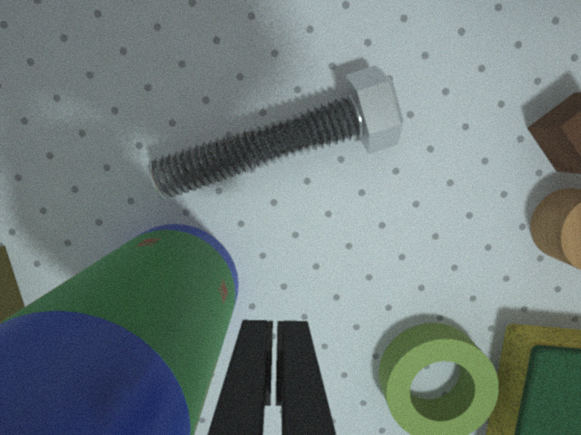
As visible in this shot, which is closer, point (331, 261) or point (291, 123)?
point (291, 123)

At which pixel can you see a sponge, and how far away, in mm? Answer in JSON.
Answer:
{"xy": [538, 382], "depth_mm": 201}

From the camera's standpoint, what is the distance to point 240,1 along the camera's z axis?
7.93 inches

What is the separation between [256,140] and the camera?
0.189 m

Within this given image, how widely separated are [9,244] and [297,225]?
0.472ft

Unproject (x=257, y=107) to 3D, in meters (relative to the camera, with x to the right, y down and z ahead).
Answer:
(-0.016, -0.052, 0.210)

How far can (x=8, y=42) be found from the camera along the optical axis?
20.4 centimetres

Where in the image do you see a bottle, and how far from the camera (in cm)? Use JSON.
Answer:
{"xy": [122, 341], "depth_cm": 10.3}

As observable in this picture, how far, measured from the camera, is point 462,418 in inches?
8.56

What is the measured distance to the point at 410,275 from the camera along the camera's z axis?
0.736 ft

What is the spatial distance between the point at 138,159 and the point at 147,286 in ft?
0.322

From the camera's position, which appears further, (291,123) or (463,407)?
(463,407)

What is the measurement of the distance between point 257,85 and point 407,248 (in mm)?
109

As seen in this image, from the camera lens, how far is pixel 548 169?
21.6cm

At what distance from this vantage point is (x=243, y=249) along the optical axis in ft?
0.726

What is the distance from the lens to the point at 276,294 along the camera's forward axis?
0.740ft

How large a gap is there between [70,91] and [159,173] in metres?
0.064

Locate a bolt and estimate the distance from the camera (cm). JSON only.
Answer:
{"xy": [325, 124], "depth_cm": 18.8}

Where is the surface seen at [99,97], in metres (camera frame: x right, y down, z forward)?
(-0.090, -0.057, 0.208)
